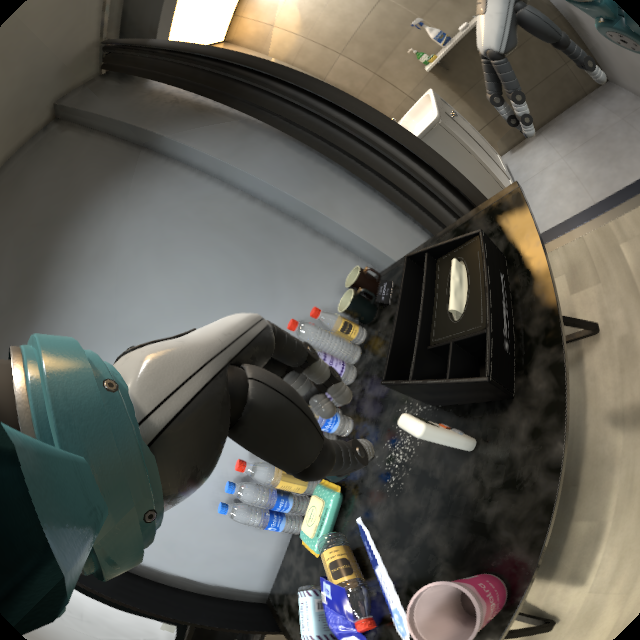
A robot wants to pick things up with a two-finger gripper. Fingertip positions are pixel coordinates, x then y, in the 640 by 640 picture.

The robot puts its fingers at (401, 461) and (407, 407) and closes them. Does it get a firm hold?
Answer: No

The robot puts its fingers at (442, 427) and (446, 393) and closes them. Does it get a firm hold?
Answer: No

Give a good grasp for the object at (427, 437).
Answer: [[417, 443], [431, 414]]

